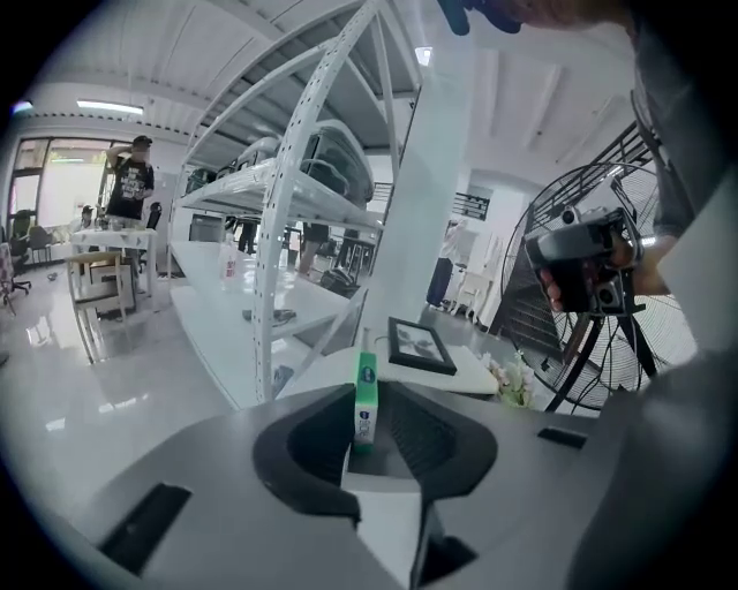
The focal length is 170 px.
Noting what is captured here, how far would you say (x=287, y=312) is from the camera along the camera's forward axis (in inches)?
21.91

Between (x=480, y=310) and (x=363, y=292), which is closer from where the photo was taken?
(x=363, y=292)

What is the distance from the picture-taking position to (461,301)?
2526mm

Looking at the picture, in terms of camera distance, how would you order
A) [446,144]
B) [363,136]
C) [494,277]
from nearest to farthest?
[446,144]
[363,136]
[494,277]

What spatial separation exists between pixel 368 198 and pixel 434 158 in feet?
0.999

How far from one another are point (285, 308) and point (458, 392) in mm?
603

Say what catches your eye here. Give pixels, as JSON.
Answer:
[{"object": "package", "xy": [366, 398]}]

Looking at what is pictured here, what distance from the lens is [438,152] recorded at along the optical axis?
1.744ft

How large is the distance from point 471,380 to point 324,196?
52.3 centimetres

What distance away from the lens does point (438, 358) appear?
0.272m

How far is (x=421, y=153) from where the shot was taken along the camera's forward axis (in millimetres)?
552

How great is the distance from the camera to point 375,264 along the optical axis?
2.254ft

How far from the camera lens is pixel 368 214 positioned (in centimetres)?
62.0

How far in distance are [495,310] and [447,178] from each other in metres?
2.136

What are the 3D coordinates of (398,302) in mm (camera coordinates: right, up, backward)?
(117, -27, -689)

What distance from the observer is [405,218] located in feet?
2.040

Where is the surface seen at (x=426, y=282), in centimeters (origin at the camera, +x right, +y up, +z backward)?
(22.5, 5.1, -66.6)
